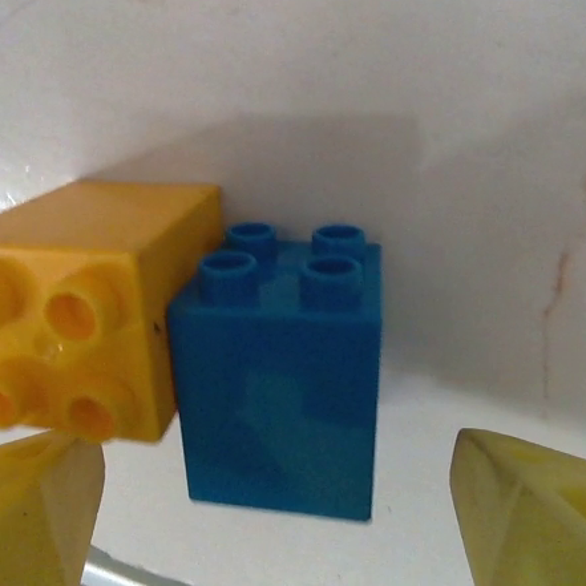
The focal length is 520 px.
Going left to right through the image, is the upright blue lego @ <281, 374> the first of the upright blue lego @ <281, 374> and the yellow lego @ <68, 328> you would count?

no

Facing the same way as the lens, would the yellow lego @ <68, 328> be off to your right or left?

left

